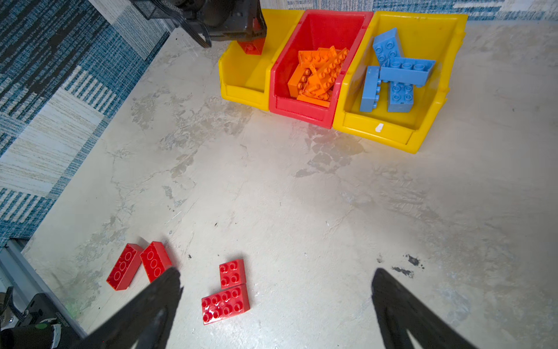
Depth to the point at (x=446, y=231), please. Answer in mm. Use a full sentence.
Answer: Measured from the camera, the point at (x=446, y=231) is 248 mm away.
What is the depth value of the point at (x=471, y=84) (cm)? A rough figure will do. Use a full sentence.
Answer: In camera coordinates, the point at (x=471, y=84) has a depth of 31 cm.
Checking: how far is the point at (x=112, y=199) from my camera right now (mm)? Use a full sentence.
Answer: The estimated depth of the point at (x=112, y=199) from the camera is 436 mm.
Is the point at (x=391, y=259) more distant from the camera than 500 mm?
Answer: No
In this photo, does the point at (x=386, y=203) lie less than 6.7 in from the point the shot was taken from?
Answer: No
